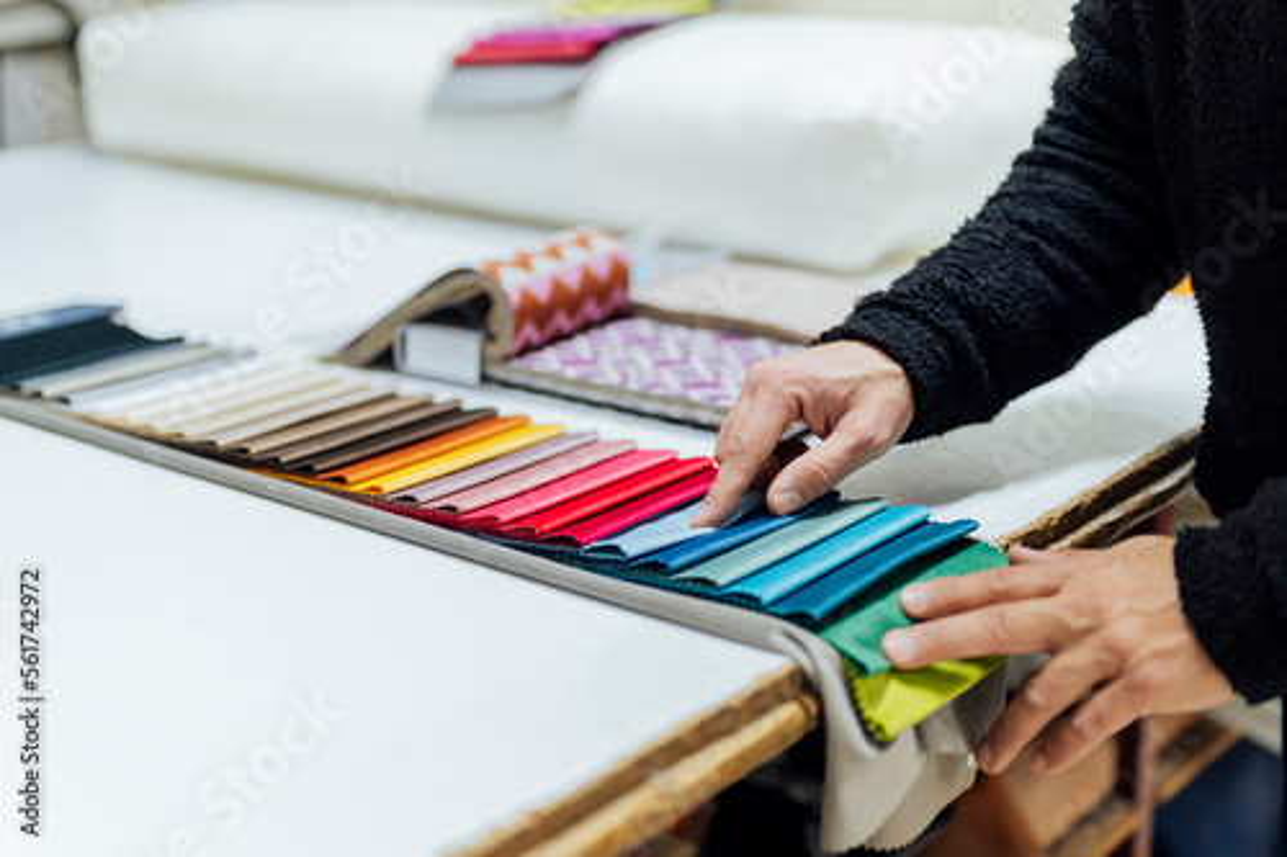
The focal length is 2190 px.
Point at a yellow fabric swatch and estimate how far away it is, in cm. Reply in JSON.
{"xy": [459, 459], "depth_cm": 140.6}
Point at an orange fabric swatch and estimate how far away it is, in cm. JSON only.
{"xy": [423, 451], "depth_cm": 142.3}
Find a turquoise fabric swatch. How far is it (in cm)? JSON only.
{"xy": [783, 544], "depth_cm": 123.8}
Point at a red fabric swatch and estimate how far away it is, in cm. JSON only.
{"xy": [562, 490], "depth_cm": 133.1}
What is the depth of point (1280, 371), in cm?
131.1
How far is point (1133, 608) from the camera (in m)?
1.17
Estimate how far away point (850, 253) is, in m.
1.93
